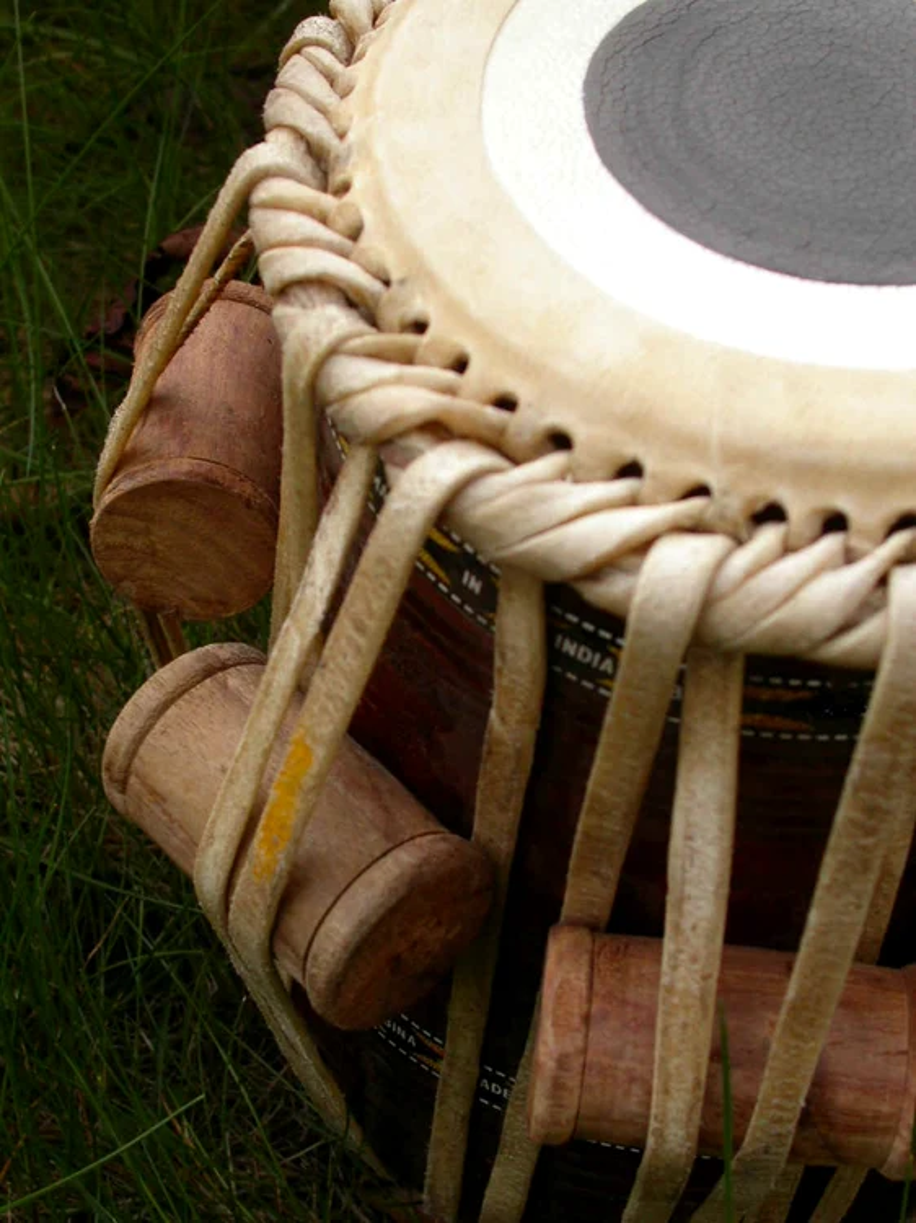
Taking 840 millimeters as the threshold, is the wooden dowel at [344, 860] beyond it from the camera? True or false?
false

Are the camera and the spot at pixel [519, 812] separated by more than 900 millimeters? True or false?
false

I want to know how far the spot at pixel [742, 198] is from the camera.
I'd say 491 millimeters.

